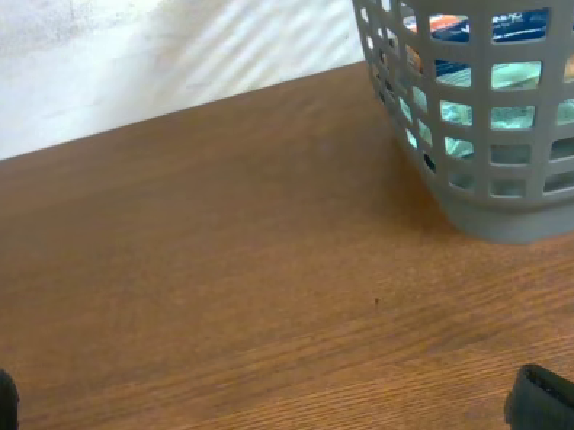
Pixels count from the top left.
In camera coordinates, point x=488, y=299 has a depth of 26.6 centimetres.
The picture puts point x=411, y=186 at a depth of 36.3 centimetres.
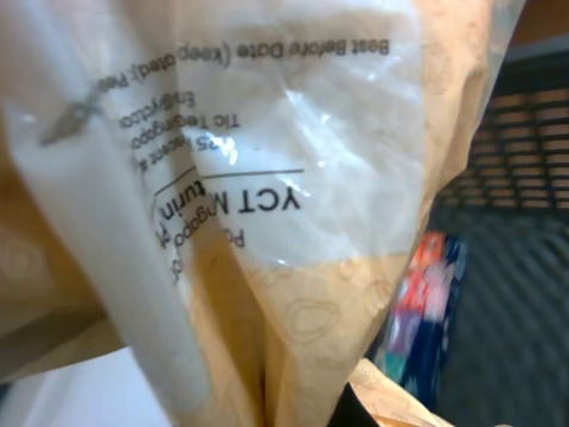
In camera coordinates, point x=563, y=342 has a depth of 42.1 centimetres.
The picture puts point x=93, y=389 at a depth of 39.8 centimetres.
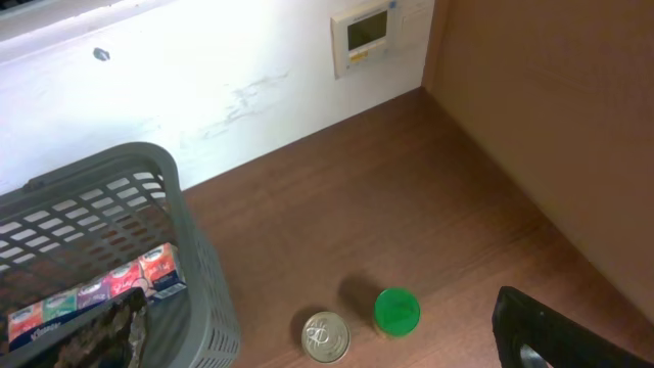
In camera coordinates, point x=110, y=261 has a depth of 55.5 centimetres.
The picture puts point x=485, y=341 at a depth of 51.9 centimetres.
